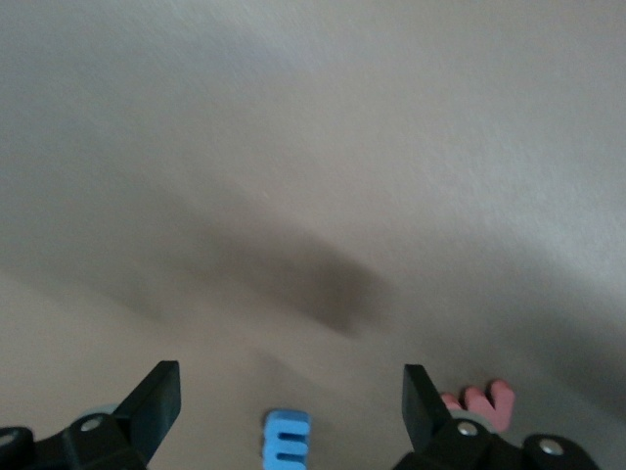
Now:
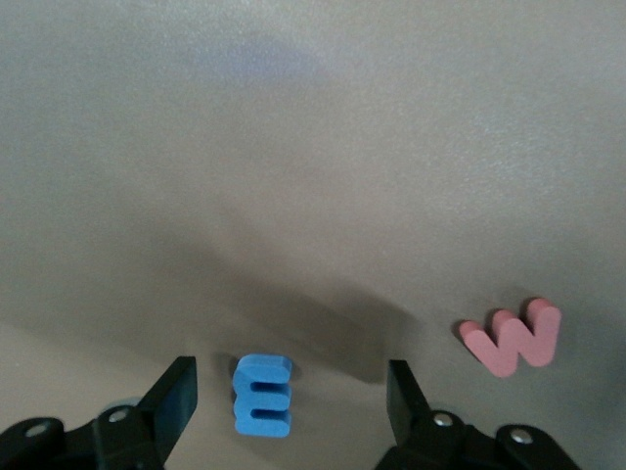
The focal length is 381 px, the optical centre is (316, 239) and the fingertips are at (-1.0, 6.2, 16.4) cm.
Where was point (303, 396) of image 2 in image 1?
[320, 445]
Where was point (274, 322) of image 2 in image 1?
[292, 383]
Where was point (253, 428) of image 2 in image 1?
[277, 467]
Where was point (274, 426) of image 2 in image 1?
[293, 466]
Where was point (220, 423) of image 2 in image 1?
[250, 461]
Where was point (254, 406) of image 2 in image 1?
[279, 450]
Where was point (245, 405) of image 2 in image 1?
[272, 449]
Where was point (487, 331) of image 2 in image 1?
[461, 403]
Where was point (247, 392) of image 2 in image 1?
[275, 439]
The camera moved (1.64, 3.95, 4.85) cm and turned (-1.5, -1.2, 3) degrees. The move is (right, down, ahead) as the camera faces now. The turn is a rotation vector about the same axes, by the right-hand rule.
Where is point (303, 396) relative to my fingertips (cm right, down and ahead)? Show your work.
In image 1: (320, 445)
Lens distortion: small
With the camera's turn undone = (320, 445) rotated by (1.5, 1.2, -3) degrees = (338, 432)
Parallax in y = 432 − 396 = 36 px
Pixels from centre = 432 − 239 = 193 px
Depth = (focal length × move down − pixels from centre × move ahead) ÷ parallax = (381 × 3.95 − 193 × 4.85) ÷ 36 = (1504.95 − 936.05) ÷ 36 = 568.9 ÷ 36 = 15.8 cm
Right of the camera = (x − centre x) × depth ÷ focal length = (303 − 316) × 15.8 ÷ 381 = -0.5 cm
Down from the camera = (y − centre y) × depth ÷ focal length = (396 − 239) × 15.8 ÷ 381 = 6.5 cm
From the fingertips = (right, down, depth) − fingertips = (-0.5, 6.5, 15.8) − (-1.0, 6.2, 16.4) = (0.5, 0.3, -0.6) cm
Would closing now pinch that exact spot? yes
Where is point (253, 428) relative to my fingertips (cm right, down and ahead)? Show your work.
In image 1: (277, 467)
Lens distortion: small
With the camera's turn undone = (277, 467) rotated by (1.5, 1.2, -3) degrees = (297, 455)
Parallax in x = 297 − 253 = 44 px
Pixels from centre = 297 − 316 = -19 px
Depth = (focal length × move right − pixels from centre × move ahead) ÷ parallax = (381 × 1.64 − (-19) × 4.85) ÷ 44 = (624.84 − (-92.15)) ÷ 44 = 716.99 ÷ 44 = 16.3 cm
Right of the camera = (x − centre x) × depth ÷ focal length = (253 − 316) × 16.3 ÷ 381 = -2.7 cm
Down from the camera = (y − centre y) × depth ÷ focal length = (428 − 239) × 16.3 ÷ 381 = 8.1 cm
From the fingertips = (right, down, depth) − fingertips = (-2.7, 8.1, 16.3) − (-1.0, 6.2, 16.4) = (-1.7, 1.9, -0.1) cm
Would closing now pinch that exact spot? no
